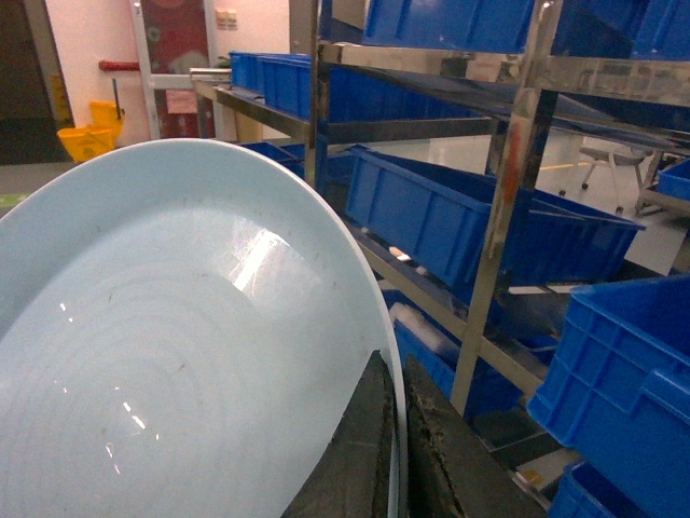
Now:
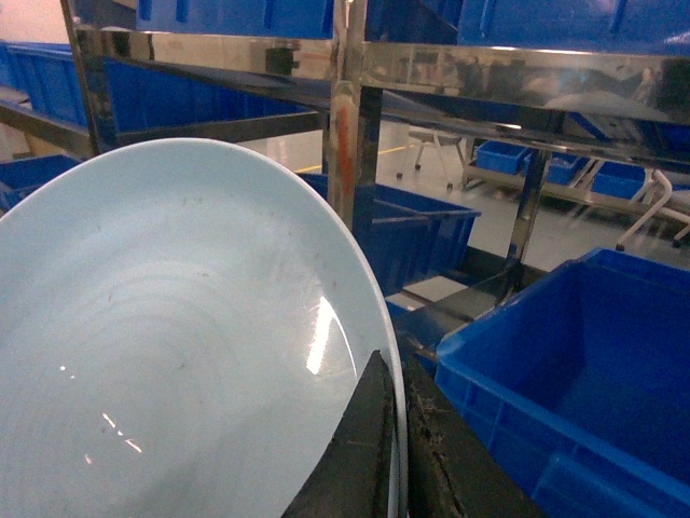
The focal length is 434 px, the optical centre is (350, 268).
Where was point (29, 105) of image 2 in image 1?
[263, 100]
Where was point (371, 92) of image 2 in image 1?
[547, 96]
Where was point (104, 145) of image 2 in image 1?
[318, 133]
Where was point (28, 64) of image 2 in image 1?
[270, 69]
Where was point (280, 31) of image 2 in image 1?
[479, 46]
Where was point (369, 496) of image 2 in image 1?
on the gripper
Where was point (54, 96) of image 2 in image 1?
[283, 94]
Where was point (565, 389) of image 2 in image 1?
out of view
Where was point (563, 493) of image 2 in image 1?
[657, 399]
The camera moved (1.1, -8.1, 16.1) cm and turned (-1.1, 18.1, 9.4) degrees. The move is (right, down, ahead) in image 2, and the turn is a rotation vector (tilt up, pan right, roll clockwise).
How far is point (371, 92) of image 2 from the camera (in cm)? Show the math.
Same point in image 1: (547, 96)
Lens distortion: small
Corrected for the turn = (547, 96) rotated by (1.1, -18.1, -9.4) degrees = (371, 83)
Shift in y = 83 - 92 = -9 px, too small to triangulate
Depth ≈ 43.2 cm
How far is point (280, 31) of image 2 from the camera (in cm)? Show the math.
Same point in image 1: (479, 46)
Lens distortion: small
Corrected for the turn = (479, 46) rotated by (1.1, -18.1, -9.4) degrees = (302, 35)
Shift in x = 302 - 280 = 22 px
Pixels from centre = 302 - 350 = -48 px
Depth = (focal length * move right - pixels from centre * move ahead) / shift = (434 * 1.1 - (-48) * 16.1) / 22 = (477.4 - (-772.8)) / 22 = 1250.2 / 22 = 56.8 cm
